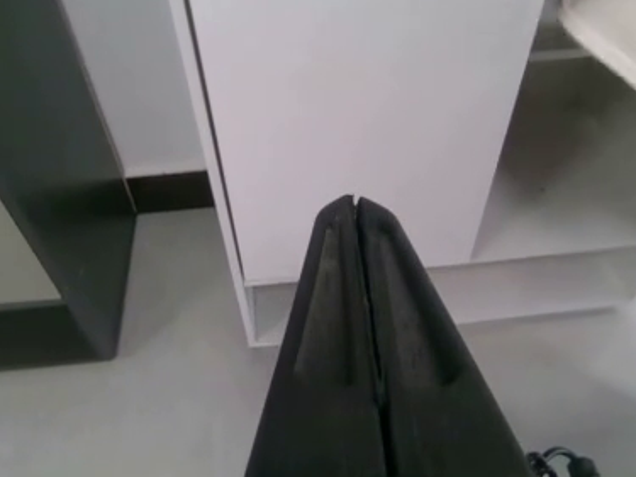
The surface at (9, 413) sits 0.624 m from the camera.
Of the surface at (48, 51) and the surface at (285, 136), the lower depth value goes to the surface at (285, 136).
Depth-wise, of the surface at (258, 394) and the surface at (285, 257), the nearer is the surface at (285, 257).
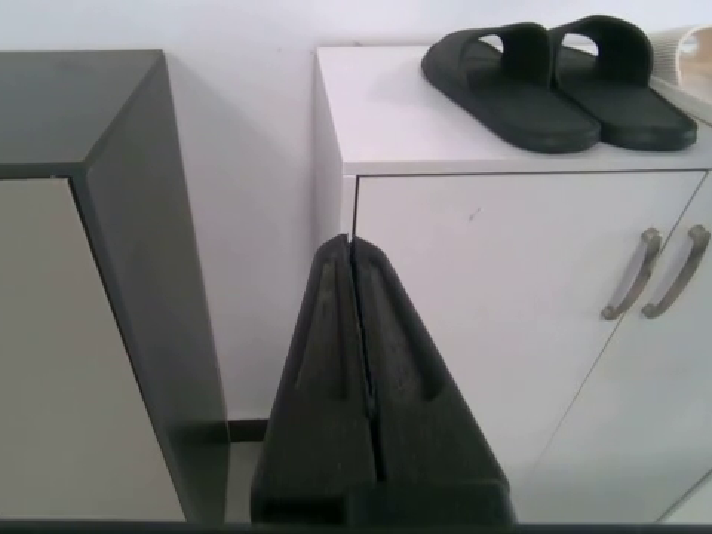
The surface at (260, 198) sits 0.654 m from the camera.
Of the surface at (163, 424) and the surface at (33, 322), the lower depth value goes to the surface at (33, 322).
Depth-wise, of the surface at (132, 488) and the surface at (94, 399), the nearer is the surface at (94, 399).
